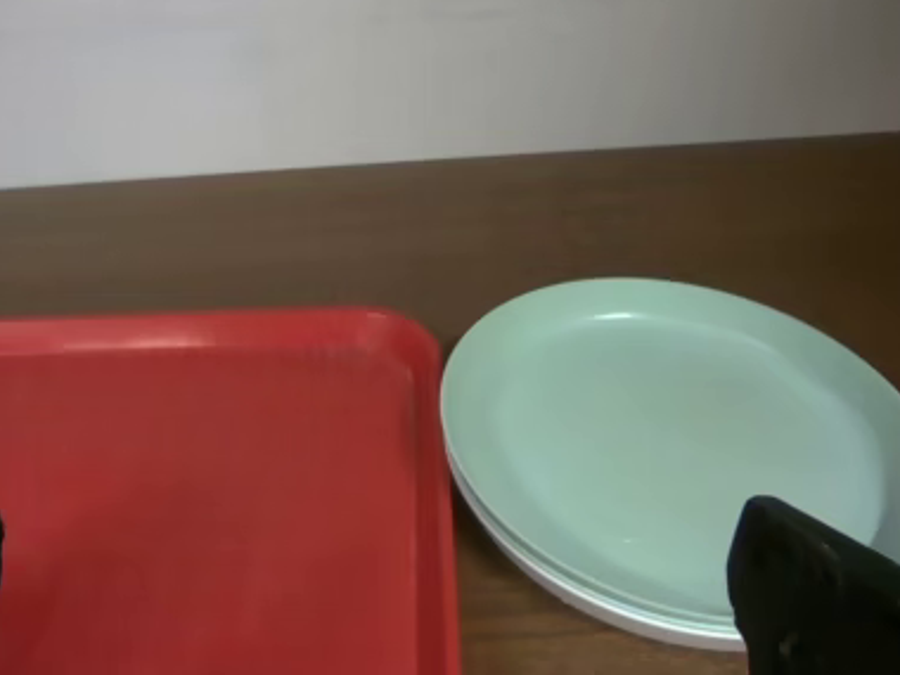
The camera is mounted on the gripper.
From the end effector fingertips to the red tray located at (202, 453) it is 27cm.
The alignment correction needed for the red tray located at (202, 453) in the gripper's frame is 7cm left and 16cm down.
